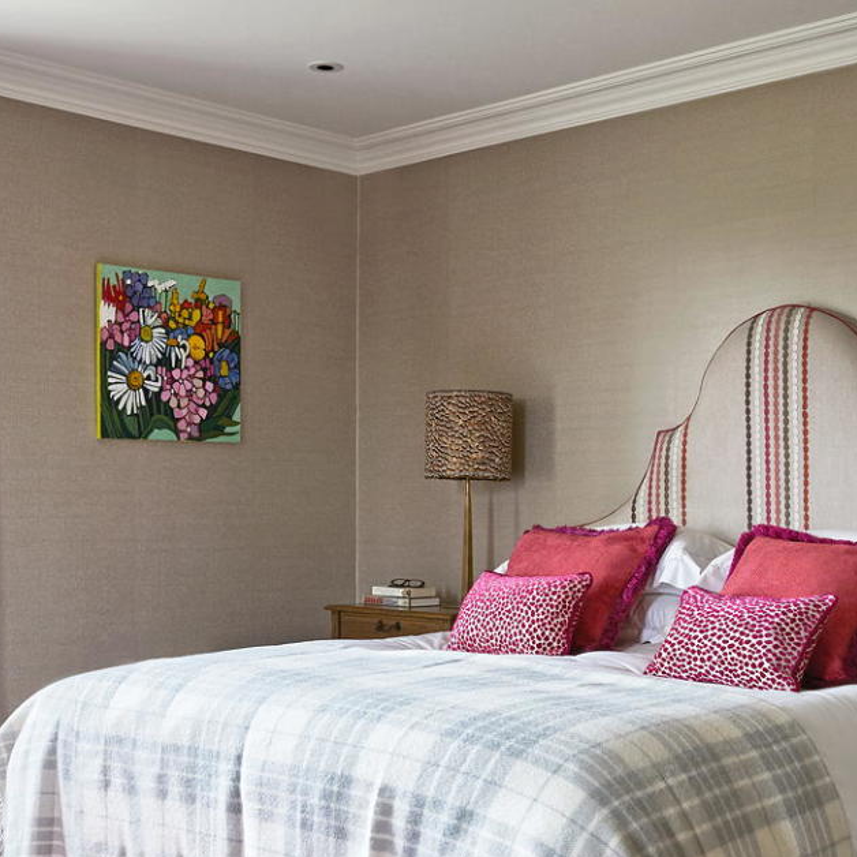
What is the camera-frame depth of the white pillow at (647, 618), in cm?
422.7
